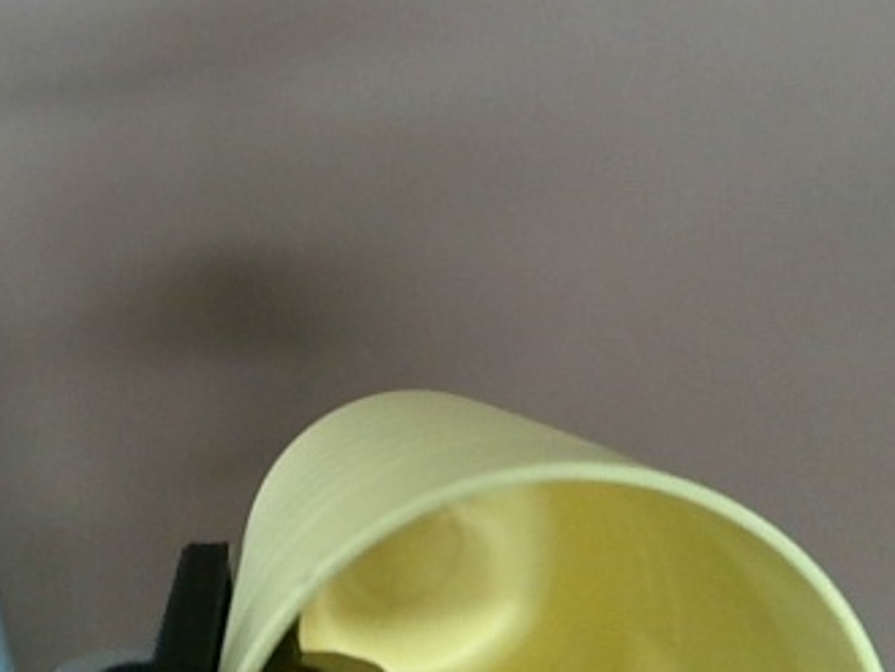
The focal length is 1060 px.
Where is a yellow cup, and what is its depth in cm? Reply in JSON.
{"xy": [439, 537], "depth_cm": 19.2}
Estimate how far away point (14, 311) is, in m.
0.315
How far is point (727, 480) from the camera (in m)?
0.351
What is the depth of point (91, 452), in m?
0.331
